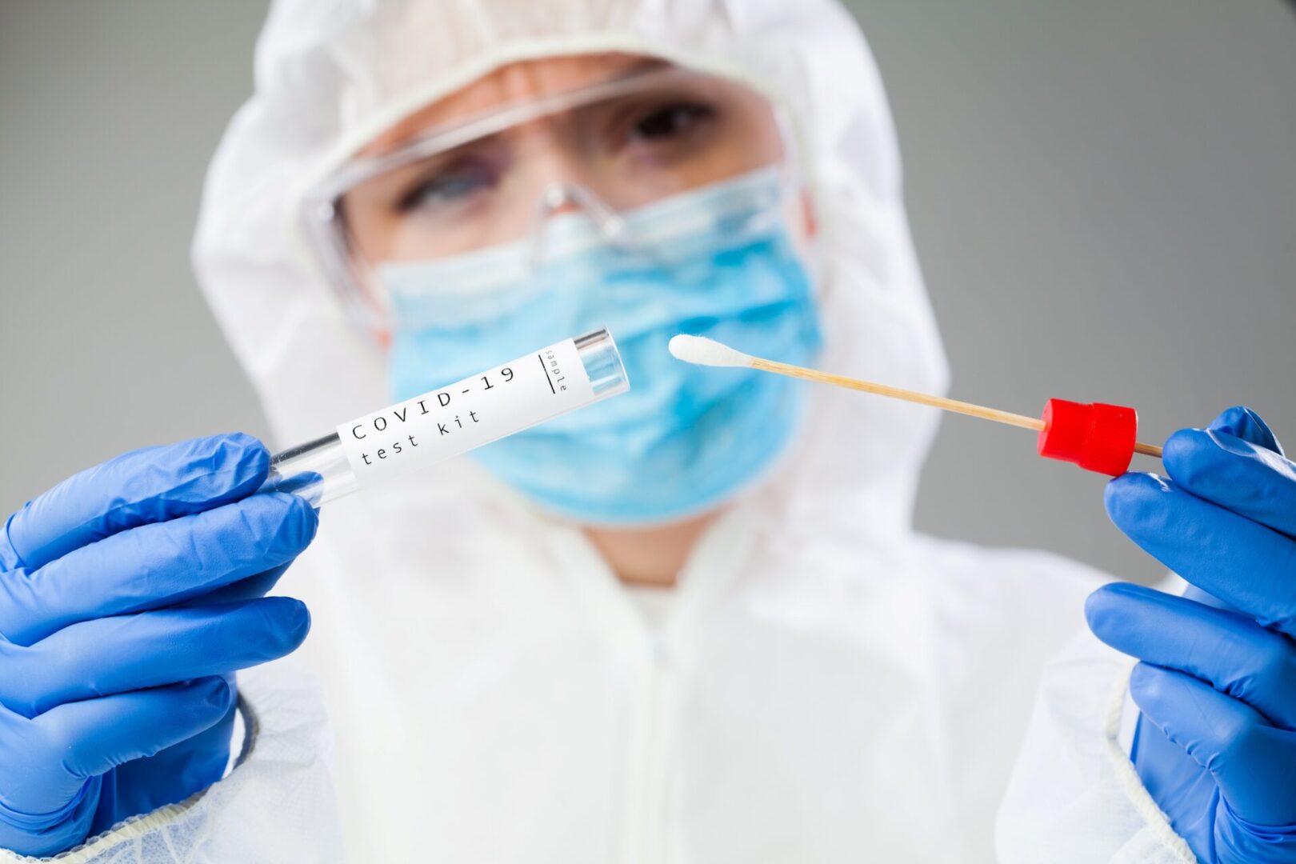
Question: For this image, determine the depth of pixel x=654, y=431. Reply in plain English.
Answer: From where the picture was taken, pixel x=654, y=431 is about 41.8 cm away.

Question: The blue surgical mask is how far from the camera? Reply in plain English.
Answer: Along the camera's viewing axis, the blue surgical mask is 42.5 cm out.

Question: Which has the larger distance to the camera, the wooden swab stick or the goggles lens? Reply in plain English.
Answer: Of the wooden swab stick and the goggles lens, the more remote from the camera is the goggles lens.

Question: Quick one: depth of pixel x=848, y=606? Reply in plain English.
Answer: Measured from the camera, pixel x=848, y=606 is 46.3 cm away.

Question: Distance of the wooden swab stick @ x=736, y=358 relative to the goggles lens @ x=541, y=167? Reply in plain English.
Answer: The direct distance between the goggles lens @ x=541, y=167 and the wooden swab stick @ x=736, y=358 works out to 15.6 cm.

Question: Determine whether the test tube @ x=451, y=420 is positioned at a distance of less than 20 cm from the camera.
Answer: No.

